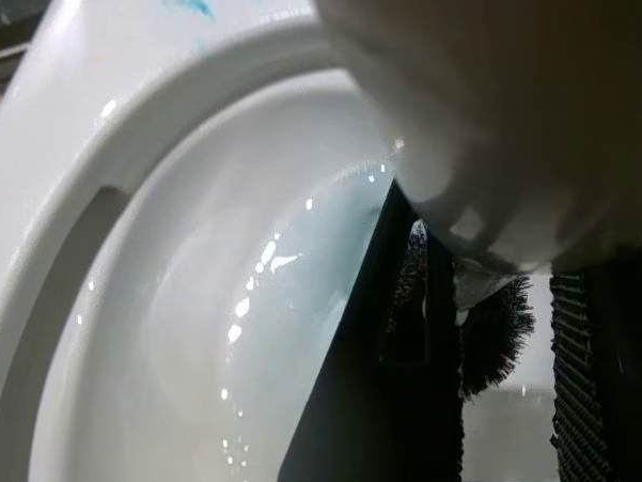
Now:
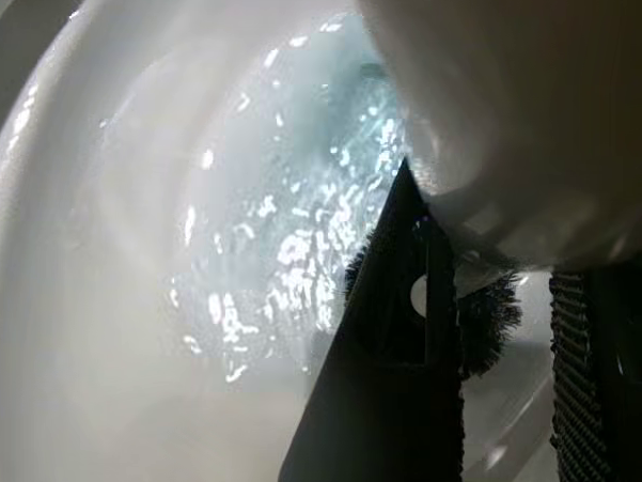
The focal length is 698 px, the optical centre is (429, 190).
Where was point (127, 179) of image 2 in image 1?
[172, 337]
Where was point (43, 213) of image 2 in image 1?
[103, 380]
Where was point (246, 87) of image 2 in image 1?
[267, 249]
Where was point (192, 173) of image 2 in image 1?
[226, 329]
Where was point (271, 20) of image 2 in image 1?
[289, 187]
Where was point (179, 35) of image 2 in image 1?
[211, 210]
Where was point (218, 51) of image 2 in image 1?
[244, 218]
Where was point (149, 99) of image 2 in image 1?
[187, 266]
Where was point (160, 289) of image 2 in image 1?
[206, 432]
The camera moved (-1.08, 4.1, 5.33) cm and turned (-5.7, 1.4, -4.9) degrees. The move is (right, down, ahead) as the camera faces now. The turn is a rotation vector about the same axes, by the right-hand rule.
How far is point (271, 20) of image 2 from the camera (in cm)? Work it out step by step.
Match in image 1: (289, 187)
Lens distortion: small
Without the rotation = (289, 187) rotated by (5.7, -1.4, 4.9) degrees = (274, 104)
Disparity in y = 104 − 20 = 84 px
Pixels from centre = 104 − 190 = -86 px
Depth = (focal length × move down − pixels from centre × move ahead) / disparity = (698 × 4.1 − (-86) × 5.33) / 84 = (2861.8 − (-458.38)) / 84 = 3320.18 / 84 = 39.5 cm
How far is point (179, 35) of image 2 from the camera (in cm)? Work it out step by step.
Match in image 1: (211, 210)
Lens distortion: small
Without the rotation = (211, 210) rotated by (5.7, -1.4, 4.9) degrees = (193, 121)
Disparity in y = 121 − 35 = 86 px
Pixels from centre = 121 − 190 = -69 px
Depth = (focal length × move down − pixels from centre × move ahead) / disparity = (698 × 4.1 − (-69) × 5.33) / 86 = (2861.8 − (-367.77)) / 86 = 3229.57 / 86 = 37.6 cm
